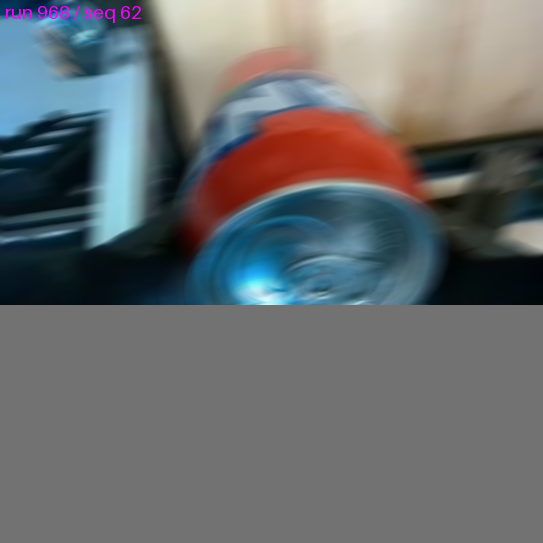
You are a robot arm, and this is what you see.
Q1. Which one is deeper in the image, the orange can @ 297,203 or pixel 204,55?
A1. pixel 204,55

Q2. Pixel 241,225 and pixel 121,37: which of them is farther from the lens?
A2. pixel 121,37

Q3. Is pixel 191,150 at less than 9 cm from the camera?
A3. no

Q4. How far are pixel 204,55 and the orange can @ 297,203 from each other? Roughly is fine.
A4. approx. 15 cm

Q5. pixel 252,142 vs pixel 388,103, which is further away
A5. pixel 388,103

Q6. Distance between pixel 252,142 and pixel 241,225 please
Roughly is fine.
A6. approx. 2 cm

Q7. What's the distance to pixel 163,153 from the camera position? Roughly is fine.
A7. approx. 19 cm

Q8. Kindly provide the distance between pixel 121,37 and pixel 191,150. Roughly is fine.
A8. approx. 8 cm

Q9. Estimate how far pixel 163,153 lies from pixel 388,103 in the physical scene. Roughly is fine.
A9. approx. 16 cm

